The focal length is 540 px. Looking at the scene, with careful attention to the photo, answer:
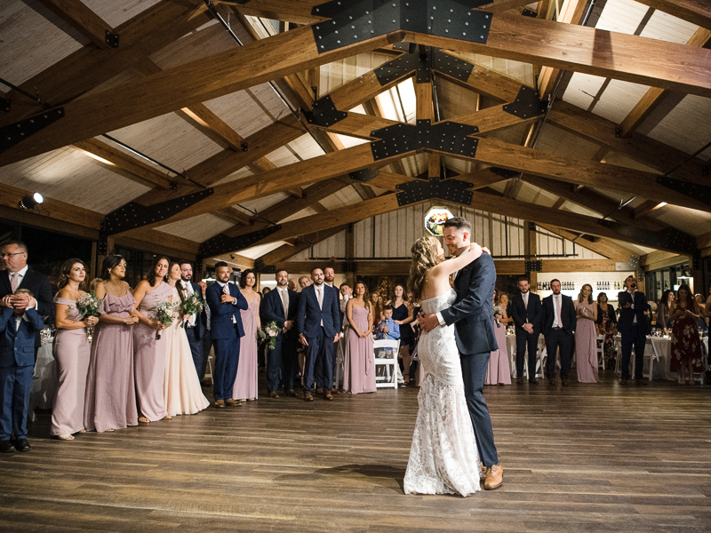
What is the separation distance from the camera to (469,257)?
309cm

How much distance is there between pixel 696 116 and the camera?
7707 mm

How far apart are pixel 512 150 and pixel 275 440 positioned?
23.3 feet

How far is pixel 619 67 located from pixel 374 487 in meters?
4.66

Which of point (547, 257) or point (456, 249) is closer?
point (456, 249)

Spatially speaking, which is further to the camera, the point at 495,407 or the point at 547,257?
the point at 547,257

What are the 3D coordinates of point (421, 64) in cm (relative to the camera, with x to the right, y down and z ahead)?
(114, -347, 924)

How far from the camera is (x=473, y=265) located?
317 centimetres

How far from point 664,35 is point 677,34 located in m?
0.18

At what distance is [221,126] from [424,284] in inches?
290

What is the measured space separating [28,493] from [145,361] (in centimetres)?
226

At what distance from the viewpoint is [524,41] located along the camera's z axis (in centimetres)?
537

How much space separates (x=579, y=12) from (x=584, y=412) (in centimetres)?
487

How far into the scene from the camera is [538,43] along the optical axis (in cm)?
537

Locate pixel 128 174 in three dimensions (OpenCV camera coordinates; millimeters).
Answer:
(-4192, -1700, 10084)

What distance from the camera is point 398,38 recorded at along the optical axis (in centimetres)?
573

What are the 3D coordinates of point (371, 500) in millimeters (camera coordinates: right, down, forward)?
(89, 1248, 2874)

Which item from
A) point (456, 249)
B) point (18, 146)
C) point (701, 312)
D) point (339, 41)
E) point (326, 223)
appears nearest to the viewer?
point (456, 249)

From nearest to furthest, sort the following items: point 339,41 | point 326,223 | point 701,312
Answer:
point 339,41 → point 701,312 → point 326,223

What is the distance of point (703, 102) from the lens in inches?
287

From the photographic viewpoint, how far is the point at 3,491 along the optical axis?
305cm

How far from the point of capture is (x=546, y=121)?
9.92m

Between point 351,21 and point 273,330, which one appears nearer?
point 351,21
